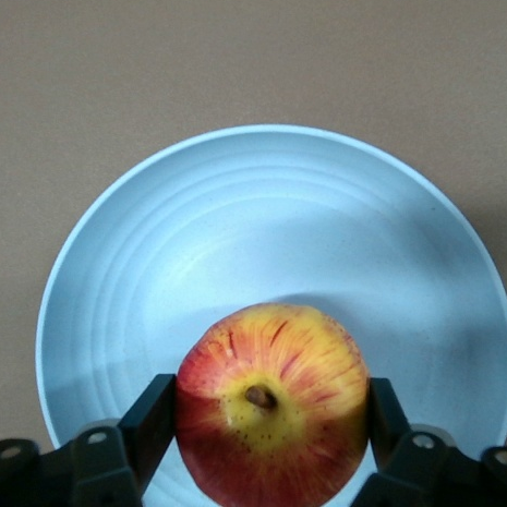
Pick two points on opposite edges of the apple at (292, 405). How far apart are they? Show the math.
True span ≈ 6.3 cm
Endpoints: (176, 405), (365, 405)
Span in the image = 365 - 176 = 189 px
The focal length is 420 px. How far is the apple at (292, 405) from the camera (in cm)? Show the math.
Depth = focal length · true span / span in the image = 420 · 6.3 / 189 = 14.0 cm
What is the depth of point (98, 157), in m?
0.20
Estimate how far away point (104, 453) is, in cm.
10.4
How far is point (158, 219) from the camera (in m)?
0.19
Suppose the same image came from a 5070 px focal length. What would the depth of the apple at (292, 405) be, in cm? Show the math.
Depth = focal length · true span / span in the image = 5070 · 6.3 / 189 = 169.0 cm
